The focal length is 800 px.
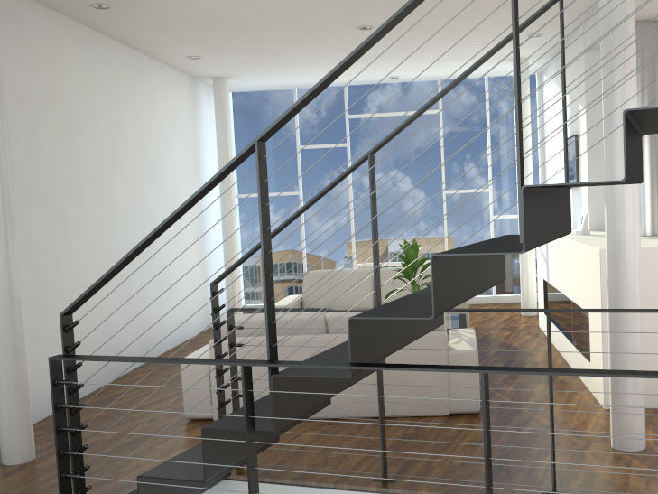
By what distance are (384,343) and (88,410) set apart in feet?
9.60

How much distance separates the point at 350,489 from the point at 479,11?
352 cm

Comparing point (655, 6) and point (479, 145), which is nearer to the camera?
point (655, 6)

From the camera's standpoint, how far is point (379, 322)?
240 cm

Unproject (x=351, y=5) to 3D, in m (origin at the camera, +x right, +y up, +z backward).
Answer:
(0.15, 1.55, -5.16)

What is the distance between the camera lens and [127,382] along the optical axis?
5533 millimetres

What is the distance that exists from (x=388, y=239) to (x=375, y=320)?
633 centimetres

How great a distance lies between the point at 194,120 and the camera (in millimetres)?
7719

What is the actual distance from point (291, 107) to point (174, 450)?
2.25 metres

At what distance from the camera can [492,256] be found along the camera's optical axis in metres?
2.72

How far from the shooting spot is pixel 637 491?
116 inches

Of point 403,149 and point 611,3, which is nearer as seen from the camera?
point 611,3

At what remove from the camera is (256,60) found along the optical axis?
6.94 metres

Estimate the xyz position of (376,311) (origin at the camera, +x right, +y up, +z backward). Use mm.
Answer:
(137, -183, -2276)

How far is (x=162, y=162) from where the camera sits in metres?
6.79

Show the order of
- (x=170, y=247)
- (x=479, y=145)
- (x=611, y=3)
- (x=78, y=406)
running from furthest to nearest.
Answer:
1. (x=479, y=145)
2. (x=170, y=247)
3. (x=611, y=3)
4. (x=78, y=406)

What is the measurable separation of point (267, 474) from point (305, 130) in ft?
18.8

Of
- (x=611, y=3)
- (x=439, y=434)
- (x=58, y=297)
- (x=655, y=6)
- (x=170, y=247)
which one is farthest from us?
(x=170, y=247)

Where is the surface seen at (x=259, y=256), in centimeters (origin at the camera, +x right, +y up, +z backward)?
(-76, -11, -887)

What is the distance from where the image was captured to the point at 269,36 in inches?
237

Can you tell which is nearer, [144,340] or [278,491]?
[278,491]

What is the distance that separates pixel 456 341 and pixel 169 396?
6.07ft

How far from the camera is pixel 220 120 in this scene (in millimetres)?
7765
